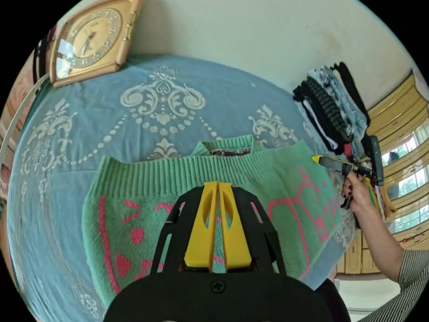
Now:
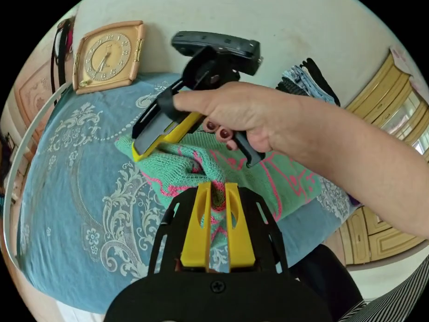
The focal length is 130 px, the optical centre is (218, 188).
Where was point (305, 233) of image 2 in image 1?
[316, 273]
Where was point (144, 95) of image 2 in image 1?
[134, 86]
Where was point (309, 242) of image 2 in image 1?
[317, 281]
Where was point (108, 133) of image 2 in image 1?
[80, 152]
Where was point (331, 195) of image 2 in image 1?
[342, 222]
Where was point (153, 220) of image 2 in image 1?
hidden
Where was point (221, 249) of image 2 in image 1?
hidden
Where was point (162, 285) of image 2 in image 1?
on the gripper
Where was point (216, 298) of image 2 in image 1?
on the gripper
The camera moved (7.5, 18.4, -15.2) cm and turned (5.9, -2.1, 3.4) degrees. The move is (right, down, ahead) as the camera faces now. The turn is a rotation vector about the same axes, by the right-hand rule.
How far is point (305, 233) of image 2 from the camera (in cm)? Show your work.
Match in image 1: (316, 273)
Lens distortion: too large to triangulate
Depth by eye ≈ 49.9 cm
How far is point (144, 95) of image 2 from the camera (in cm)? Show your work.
Match in image 1: (134, 86)
Lens distortion: too large to triangulate
Depth by eye ≈ 57.1 cm
